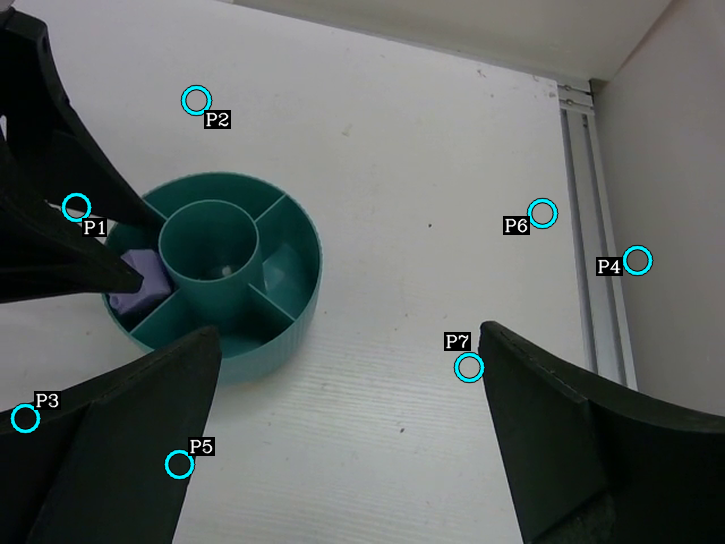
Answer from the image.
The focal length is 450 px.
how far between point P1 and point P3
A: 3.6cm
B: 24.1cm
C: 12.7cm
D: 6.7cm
B
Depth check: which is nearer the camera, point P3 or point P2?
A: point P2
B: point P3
B
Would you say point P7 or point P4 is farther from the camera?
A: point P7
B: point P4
B
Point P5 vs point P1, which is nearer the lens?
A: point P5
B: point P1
A
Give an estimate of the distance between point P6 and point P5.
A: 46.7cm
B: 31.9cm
A
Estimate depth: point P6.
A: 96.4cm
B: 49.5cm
B
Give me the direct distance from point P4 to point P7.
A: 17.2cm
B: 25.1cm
B
